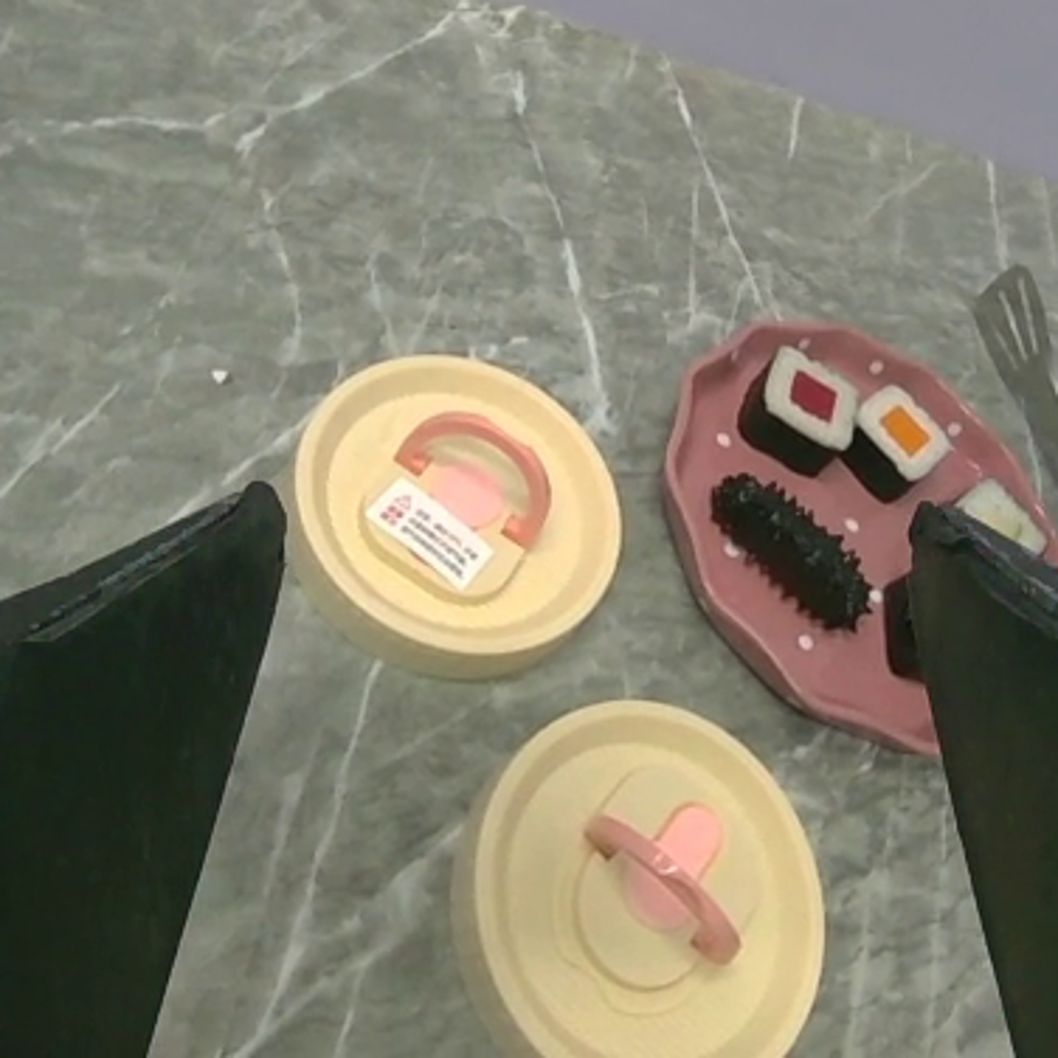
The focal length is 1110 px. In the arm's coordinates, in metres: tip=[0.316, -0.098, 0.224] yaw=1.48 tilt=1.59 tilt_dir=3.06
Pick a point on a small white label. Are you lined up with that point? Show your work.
Small white label: pixel (403, 510)
Where the gripper would land if lowered vertically: (267, 915)
Gap right in the image ≈ 0.012 m
Gap up in the image ≈ 0.121 m
Image right, in the arm's axes = (cos(yaw), sin(yaw)) = (cos(1.48), sin(1.48)) = (0.091, 0.996)
Image up, in the arm's axes = (-sin(yaw), cos(yaw)) = (-0.996, 0.091)
Move = gap right × image right + gap up × image up = 0.012 × (0.091, 0.996) + 0.121 × (-0.996, 0.091) = (-0.119, 0.023) m
Target = tip + move = (0.316, -0.098) + (-0.119, 0.023) = (0.197, -0.075) m
Length of the move = √((-0.119)² + 0.023²) = 0.121 m
Lined up (within 0.02 m)? 0.121 ≥ 0.02, so no
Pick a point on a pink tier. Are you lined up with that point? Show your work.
Pink tier: pixel (842, 679)
Where the gripper would land if lowered vertically: (267, 915)
Gap right in the image ≈ 0.186 m
Gap up in the image ≈ 0.105 m
Image right, in the arm's axes = (cos(yaw), sin(yaw)) = (cos(1.48), sin(1.48)) = (0.091, 0.996)
Image up, in the arm's axes = (-sin(yaw), cos(yaw)) = (-0.996, 0.091)
Move = gap right × image right + gap up × image up = 0.186 × (0.091, 0.996) + 0.105 × (-0.996, 0.091) = (-0.088, 0.195) m
Target = tip + move = (0.316, -0.098) + (-0.088, 0.195) = (0.228, 0.097) m
Length of the move = √((-0.088)² + 0.195²) = 0.214 m
Lined up (within 0.02 m)? 0.214 ≥ 0.02, so no
